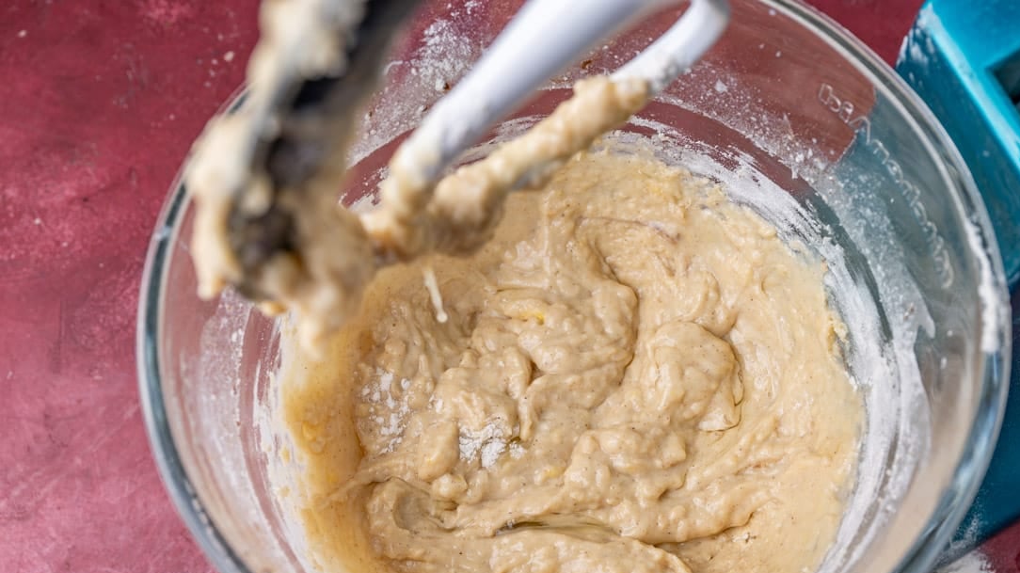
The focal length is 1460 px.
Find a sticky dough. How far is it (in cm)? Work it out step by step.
Position in the image: (580, 434)
Endpoints: (317, 555), (832, 316)
Size in the image = sqrt((832 - 317)^2 + (555 - 316)^2) = 568 px
True size: about 16.5 cm
Depth = focal length * true size / size in the image = 1460 * 16.5 / 568 = 42.4 cm
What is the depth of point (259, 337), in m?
0.41
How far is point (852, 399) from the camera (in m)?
0.42
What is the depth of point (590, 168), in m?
0.45
